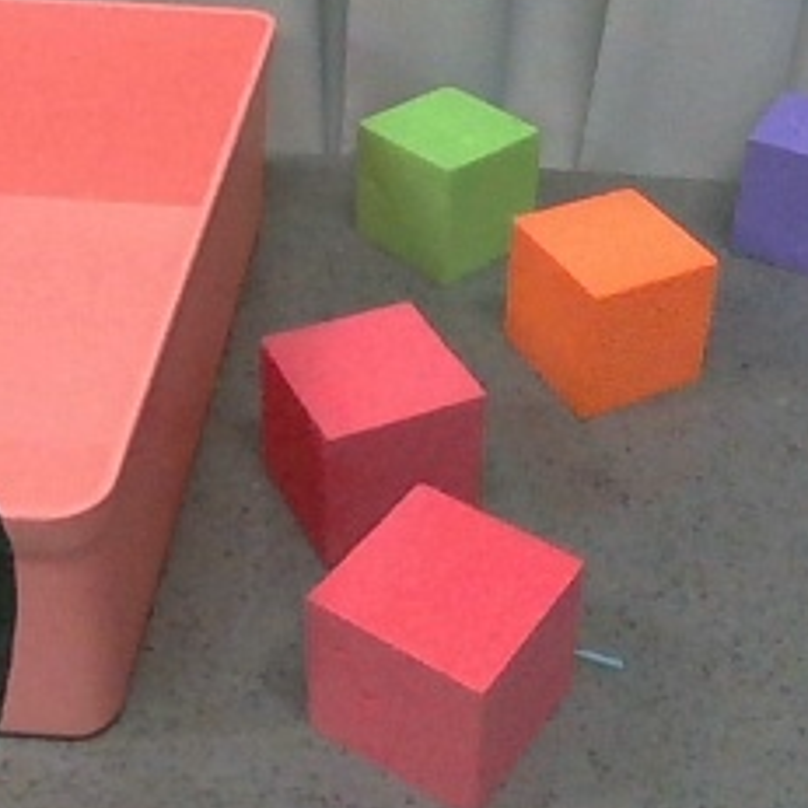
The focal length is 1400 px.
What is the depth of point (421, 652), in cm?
37.9
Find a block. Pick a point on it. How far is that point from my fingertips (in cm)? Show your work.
Where the fingertips would meet: pixel (601, 553), depth ≈ 10.2 cm
Block: pixel (442, 631), depth ≈ 38.6 cm
Ahead = object depth − fingertip depth = 38.6 − 10.2 = 28.4 cm
Right of the fingertips ≈ -1.5 cm
Down from the fingertips ≈ 7.3 cm
Distance = √(ahead² + right² + down²) = √(28.4² + (-1.5)² + 7.3²) = 29.4 cm
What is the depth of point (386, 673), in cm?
39.0
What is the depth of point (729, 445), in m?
0.551
